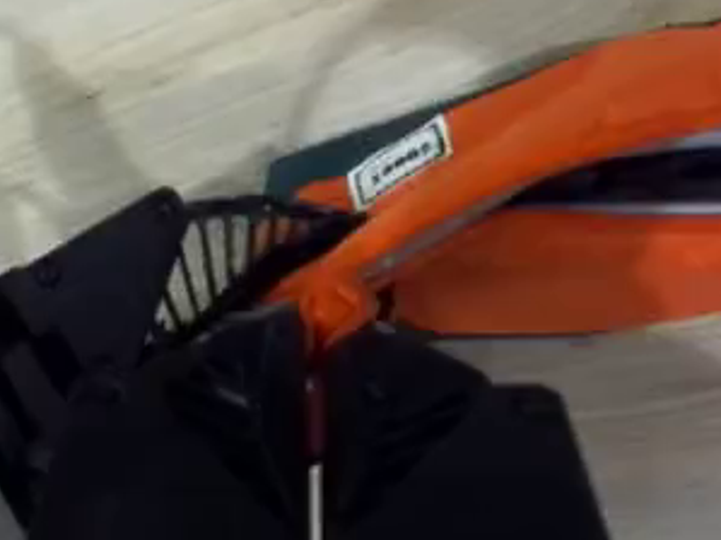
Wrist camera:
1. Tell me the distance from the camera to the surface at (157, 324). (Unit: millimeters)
Roughly 239 mm
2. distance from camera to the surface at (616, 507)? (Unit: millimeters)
Roughly 334 mm
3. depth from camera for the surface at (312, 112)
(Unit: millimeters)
Roughly 331 mm
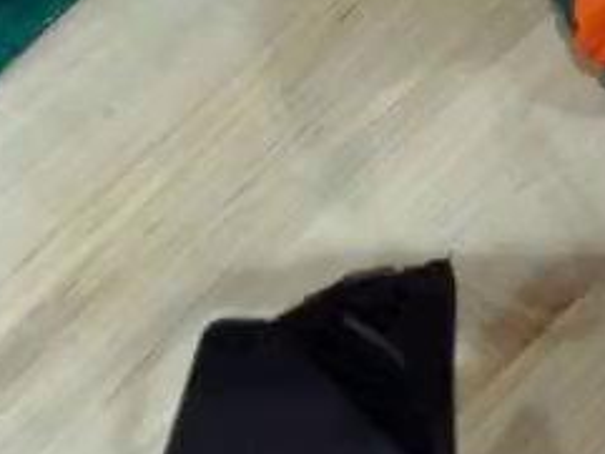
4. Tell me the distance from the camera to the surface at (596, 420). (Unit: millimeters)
Roughly 333 mm
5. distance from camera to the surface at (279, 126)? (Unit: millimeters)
Roughly 368 mm
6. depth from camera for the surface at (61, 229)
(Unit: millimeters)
Roughly 376 mm
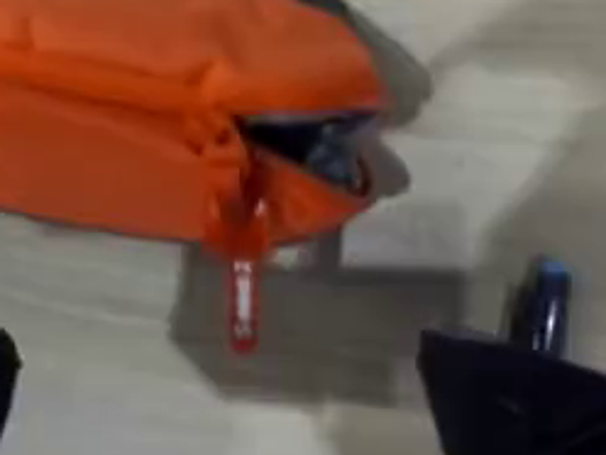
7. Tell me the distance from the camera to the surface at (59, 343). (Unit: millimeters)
Roughly 329 mm
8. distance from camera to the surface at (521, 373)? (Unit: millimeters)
Roughly 160 mm
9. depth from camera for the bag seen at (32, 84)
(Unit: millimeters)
Roughly 223 mm
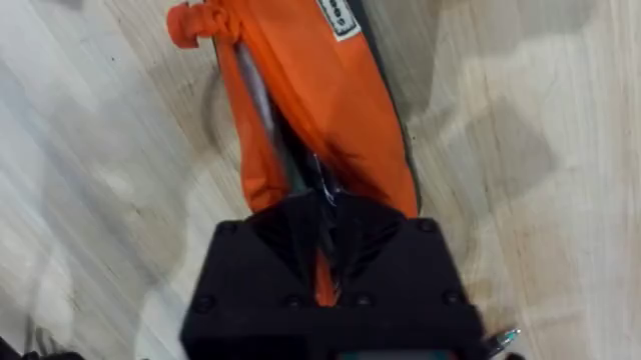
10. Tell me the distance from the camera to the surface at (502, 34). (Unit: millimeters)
Roughly 217 mm
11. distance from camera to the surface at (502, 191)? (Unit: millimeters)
Roughly 259 mm
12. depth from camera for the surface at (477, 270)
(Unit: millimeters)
Roughly 290 mm
